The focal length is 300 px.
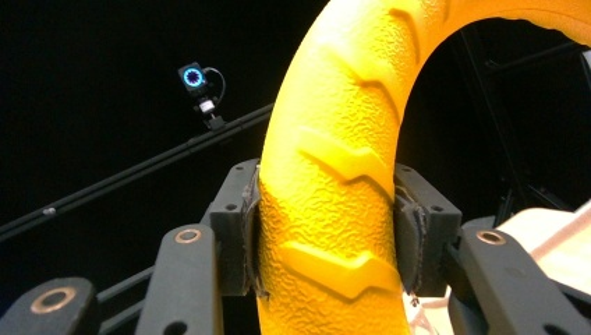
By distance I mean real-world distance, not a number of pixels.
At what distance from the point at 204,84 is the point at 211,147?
0.209 metres

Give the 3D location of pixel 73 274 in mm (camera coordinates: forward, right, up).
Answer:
(967, -713, -345)

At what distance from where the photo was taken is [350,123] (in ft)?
0.247

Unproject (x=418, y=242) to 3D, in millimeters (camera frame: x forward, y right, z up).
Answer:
(72, 30, -18)

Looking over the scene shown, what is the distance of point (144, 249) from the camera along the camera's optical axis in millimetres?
1008

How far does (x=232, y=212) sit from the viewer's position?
0.238ft

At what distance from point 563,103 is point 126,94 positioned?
4.757 feet

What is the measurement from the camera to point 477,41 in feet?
3.765

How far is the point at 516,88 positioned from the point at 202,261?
4.554ft

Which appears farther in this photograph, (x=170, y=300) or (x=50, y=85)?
(x=50, y=85)

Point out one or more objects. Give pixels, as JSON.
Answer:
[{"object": "yellow ring", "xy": [342, 210]}]

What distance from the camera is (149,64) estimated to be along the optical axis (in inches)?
38.56

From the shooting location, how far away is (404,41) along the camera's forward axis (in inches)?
3.16

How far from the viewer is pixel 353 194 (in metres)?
0.074

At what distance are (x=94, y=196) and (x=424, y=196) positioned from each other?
1.083 m

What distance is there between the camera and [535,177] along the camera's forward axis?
3.916ft

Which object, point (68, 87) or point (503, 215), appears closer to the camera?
point (68, 87)

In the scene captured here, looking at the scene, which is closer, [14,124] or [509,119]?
[14,124]
